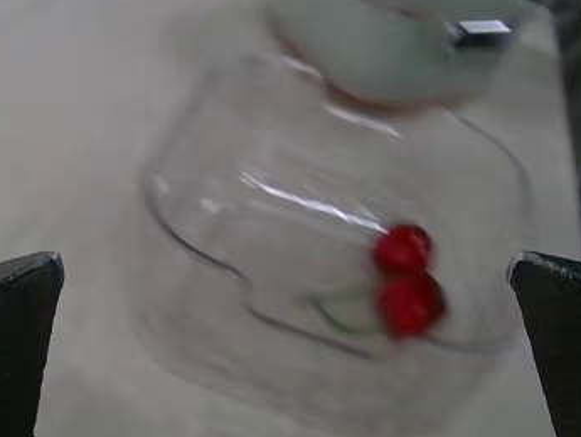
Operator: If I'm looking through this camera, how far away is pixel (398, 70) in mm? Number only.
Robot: 436
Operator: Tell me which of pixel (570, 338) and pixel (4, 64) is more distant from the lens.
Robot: pixel (4, 64)
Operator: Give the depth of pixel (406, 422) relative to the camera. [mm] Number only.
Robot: 276
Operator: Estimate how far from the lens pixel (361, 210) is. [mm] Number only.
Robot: 379
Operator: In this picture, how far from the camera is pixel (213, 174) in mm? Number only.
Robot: 363
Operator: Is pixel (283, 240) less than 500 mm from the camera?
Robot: yep
